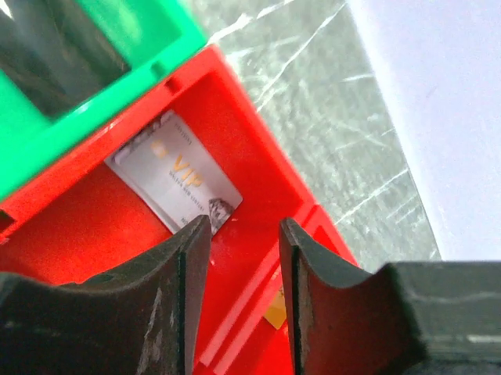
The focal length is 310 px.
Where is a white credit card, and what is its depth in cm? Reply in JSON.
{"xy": [164, 163], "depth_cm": 21.5}
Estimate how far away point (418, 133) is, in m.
0.432
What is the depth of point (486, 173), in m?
0.402
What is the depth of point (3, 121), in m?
0.169
